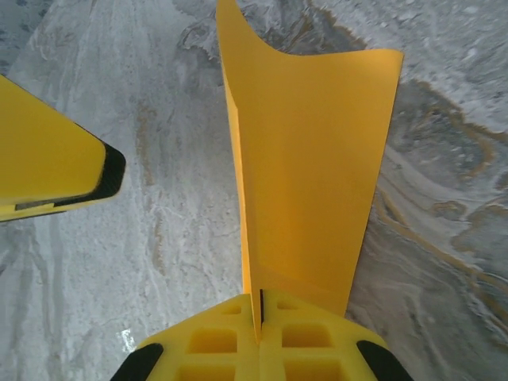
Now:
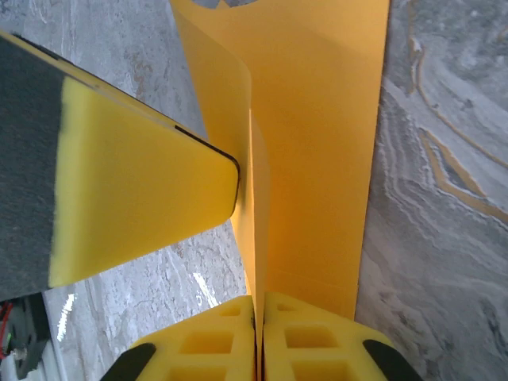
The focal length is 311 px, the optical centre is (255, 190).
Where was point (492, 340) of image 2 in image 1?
[411, 325]
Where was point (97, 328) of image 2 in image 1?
[49, 352]
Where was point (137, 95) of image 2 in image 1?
[138, 133]
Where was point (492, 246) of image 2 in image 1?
[412, 259]
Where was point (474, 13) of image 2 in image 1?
[402, 112]
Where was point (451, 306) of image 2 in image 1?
[386, 303]
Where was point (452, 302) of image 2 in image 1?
[386, 300]
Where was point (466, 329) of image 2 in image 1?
[395, 319]
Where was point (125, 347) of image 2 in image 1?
[83, 369]
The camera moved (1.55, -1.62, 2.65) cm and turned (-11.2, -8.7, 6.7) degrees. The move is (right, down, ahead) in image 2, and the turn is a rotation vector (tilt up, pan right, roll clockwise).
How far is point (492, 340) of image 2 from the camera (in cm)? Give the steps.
Match in image 1: (411, 325)
Lens distortion: small
Corrected for the turn = (411, 325) rotated by (11.2, 8.7, -6.7) degrees = (476, 245)
Parallax in y = 245 − 340 = -95 px
Pixels from centre = 245 − 190 = 55 px
Depth = (focal length × move down − pixels from centre × move ahead) / parallax = (311 × (-1.62) − 55 × 2.65) / (-95) = (-503.82 − 145.75) / (-95) = -649.57 / (-95) = 6.8 cm
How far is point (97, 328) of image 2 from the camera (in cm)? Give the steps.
Match in image 1: (49, 352)
Lens distortion: small
Corrected for the turn = (49, 352) rotated by (11.2, 8.7, -6.7) degrees = (137, 289)
Parallax in x = 137 − 97 = 40 px
Pixels from centre = 137 − 255 = -118 px
Depth = (focal length × move right − pixels from centre × move ahead) / parallax = (311 × 1.55 − (-118) × 2.65) / 40 = (482.05 − (-312.7)) / 40 = 794.75 / 40 = 19.9 cm
